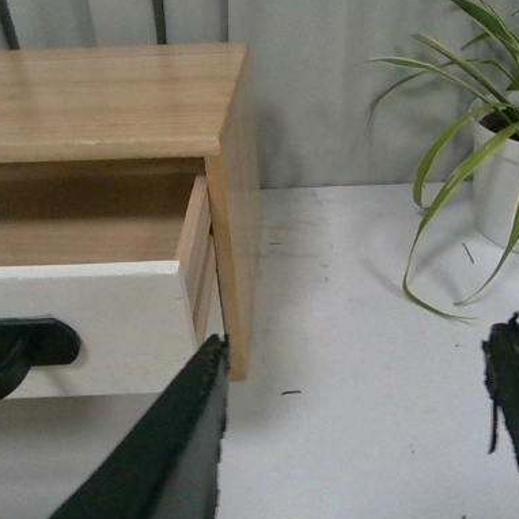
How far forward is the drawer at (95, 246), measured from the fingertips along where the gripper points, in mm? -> 243
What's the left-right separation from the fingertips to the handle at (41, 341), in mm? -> left by 123
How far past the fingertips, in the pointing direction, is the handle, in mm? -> 111
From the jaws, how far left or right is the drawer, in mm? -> left by 145
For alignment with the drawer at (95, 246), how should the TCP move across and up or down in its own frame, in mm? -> left by 145, down by 138
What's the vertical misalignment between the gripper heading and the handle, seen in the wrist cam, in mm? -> down by 104
